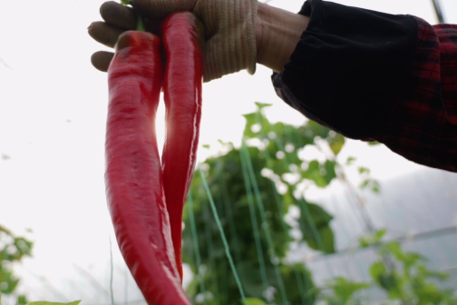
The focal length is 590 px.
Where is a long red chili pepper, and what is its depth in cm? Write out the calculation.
Position in the image: (180, 113)
Edges: (180, 279), (184, 12)
Apparent span = sqrt((184 - 180)^2 + (279 - 12)^2) = 267 px
Actual span ≈ 22.3 cm
Depth = focal length * actual span / apparent span = 590 * 22.3 / 267 = 49.3 cm
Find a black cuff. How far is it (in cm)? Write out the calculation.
Position in the image: (348, 67)
Edges: (306, 116), (392, 14)
Apparent span = sqrt((392 - 306)^2 + (116 - 14)^2) = 133 px
Actual span ≈ 11.3 cm
Depth = focal length * actual span / apparent span = 590 * 11.3 / 133 = 50.1 cm
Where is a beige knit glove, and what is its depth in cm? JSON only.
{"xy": [217, 22], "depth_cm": 53.5}
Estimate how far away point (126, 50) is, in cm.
52.4
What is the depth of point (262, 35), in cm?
53.0
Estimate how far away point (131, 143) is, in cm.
45.9
